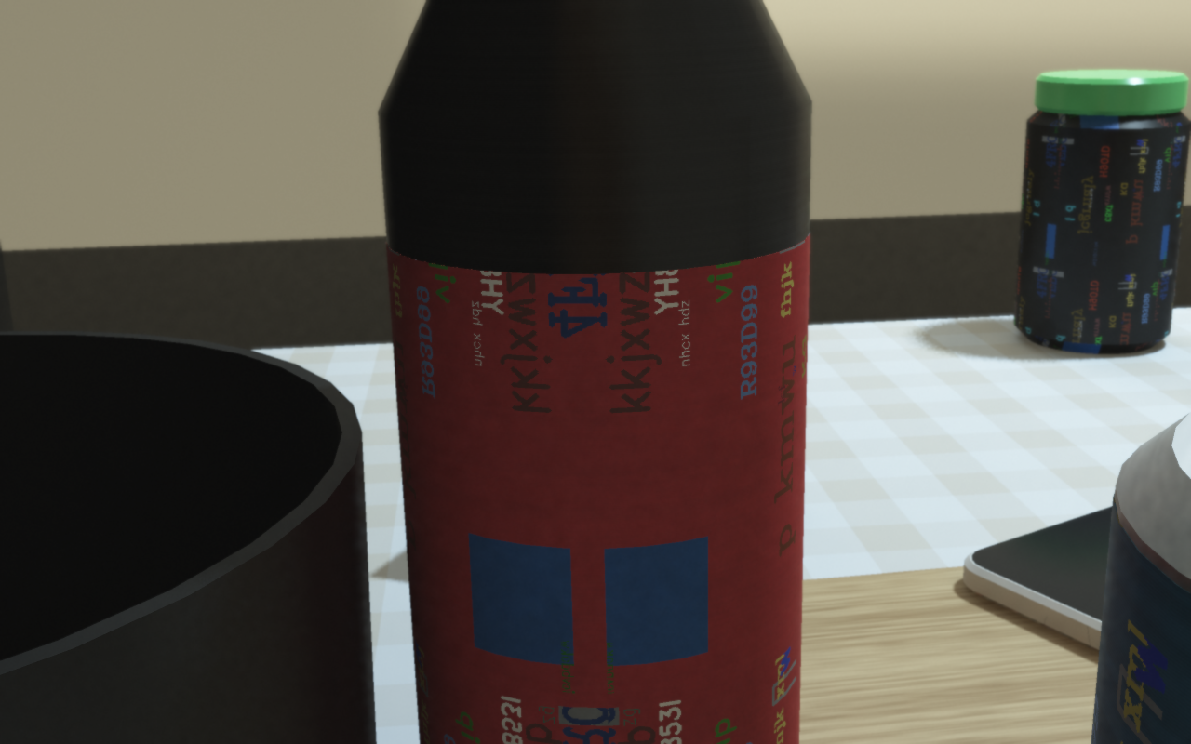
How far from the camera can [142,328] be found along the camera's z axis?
11.361ft

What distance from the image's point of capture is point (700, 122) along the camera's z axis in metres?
0.180

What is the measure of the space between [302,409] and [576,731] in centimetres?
7.7

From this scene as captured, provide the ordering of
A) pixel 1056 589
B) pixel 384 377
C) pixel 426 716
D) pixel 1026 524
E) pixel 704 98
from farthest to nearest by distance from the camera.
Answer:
pixel 384 377 → pixel 1026 524 → pixel 1056 589 → pixel 426 716 → pixel 704 98

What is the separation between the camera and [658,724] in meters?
0.203

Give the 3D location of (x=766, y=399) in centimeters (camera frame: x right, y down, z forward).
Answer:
(2.5, 0.4, 19.9)

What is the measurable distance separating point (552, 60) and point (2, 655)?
0.631ft

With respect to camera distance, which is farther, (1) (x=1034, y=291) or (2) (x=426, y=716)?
(1) (x=1034, y=291)

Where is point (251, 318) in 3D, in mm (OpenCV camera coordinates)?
(-911, -142, 3544)

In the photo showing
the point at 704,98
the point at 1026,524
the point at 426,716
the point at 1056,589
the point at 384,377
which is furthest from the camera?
the point at 384,377

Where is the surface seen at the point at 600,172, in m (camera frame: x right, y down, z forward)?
(0.001, -0.027, 0.179)

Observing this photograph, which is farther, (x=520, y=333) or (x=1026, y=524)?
(x=1026, y=524)

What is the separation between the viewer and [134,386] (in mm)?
269

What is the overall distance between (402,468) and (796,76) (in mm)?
88

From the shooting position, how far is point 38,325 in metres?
3.519

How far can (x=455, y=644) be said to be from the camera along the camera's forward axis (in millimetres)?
209

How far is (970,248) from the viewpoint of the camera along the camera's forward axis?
4230 millimetres

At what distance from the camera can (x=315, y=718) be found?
0.589 feet

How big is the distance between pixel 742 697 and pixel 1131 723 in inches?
4.31

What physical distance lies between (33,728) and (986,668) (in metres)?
0.240

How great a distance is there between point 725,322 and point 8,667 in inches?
4.02

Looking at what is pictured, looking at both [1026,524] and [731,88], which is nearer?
[731,88]

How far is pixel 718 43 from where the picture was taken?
185 mm
